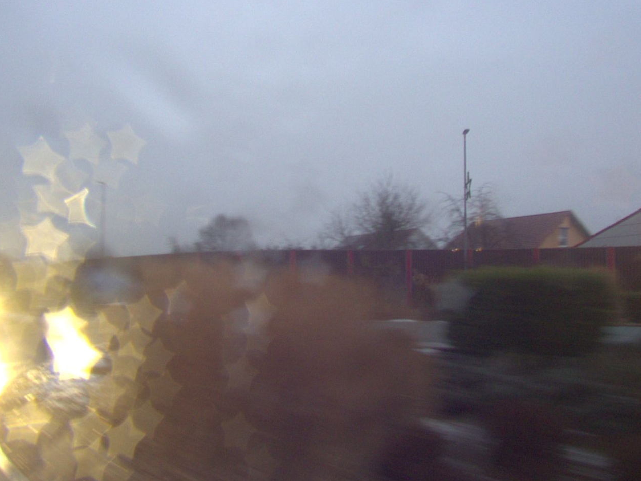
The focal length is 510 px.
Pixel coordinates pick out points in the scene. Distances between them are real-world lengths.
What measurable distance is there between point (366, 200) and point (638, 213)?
2688 cm

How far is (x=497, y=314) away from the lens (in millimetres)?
5689

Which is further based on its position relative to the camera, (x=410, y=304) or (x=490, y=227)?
(x=490, y=227)

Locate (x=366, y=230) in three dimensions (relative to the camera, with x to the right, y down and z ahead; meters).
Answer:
(5.08, -1.08, 57.19)

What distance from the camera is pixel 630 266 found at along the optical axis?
23215 mm

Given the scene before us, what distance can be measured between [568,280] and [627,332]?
102 centimetres

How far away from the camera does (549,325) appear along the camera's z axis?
550cm

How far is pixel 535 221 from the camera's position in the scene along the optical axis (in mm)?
63861

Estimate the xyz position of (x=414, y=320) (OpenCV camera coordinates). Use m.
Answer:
(0.70, 0.58, 3.85)

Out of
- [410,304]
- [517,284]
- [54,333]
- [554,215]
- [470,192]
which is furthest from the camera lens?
[554,215]

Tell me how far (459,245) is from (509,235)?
16713mm

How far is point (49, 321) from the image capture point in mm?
17938

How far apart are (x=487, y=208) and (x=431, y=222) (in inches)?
481

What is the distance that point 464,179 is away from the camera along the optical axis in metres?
24.4

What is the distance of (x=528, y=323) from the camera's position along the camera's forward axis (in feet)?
18.3

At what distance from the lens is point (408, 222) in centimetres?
5589

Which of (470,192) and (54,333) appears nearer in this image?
(54,333)

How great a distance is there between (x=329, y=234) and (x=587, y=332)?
49.7 meters

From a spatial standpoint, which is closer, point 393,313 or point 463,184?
point 393,313

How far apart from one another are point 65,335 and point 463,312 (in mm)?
18190

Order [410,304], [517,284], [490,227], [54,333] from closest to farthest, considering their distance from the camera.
[410,304]
[517,284]
[54,333]
[490,227]

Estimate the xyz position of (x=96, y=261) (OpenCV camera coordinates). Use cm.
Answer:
(-1754, 159, 3839)

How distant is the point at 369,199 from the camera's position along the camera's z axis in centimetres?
5499
